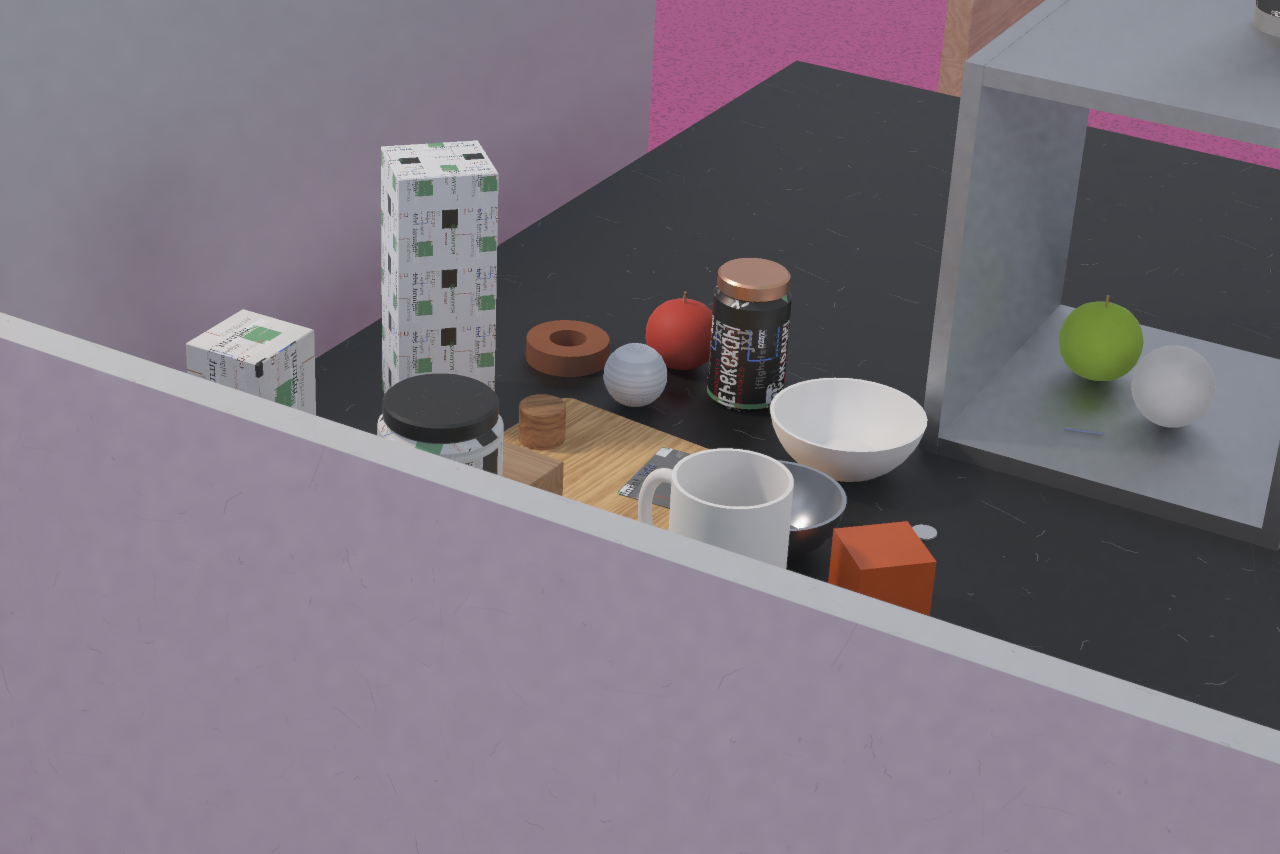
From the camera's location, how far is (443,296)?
1.811m

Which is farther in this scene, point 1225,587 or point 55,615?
point 1225,587

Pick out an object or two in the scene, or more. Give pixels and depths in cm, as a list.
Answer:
- jar (749, 334): 186.7 cm
- coin (925, 532): 174.6 cm

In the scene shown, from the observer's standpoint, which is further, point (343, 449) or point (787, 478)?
point (787, 478)

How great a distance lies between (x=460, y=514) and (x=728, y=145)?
1.508 metres

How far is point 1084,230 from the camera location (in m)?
2.279

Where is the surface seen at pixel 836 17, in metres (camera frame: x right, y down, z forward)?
(0.483, -1.007, 5.691)

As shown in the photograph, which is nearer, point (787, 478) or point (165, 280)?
point (787, 478)

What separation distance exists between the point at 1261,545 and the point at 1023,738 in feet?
3.074

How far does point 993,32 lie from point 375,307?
2077mm

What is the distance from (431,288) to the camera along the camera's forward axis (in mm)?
1805

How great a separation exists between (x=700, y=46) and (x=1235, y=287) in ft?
11.125

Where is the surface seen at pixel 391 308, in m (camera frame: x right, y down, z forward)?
(-0.197, -0.094, 1.835)

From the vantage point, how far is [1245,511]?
1.771 meters

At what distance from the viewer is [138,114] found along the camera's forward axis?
1972 millimetres

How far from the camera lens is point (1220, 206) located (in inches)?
92.54

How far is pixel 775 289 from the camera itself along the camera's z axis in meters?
1.856

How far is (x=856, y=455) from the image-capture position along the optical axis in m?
1.762
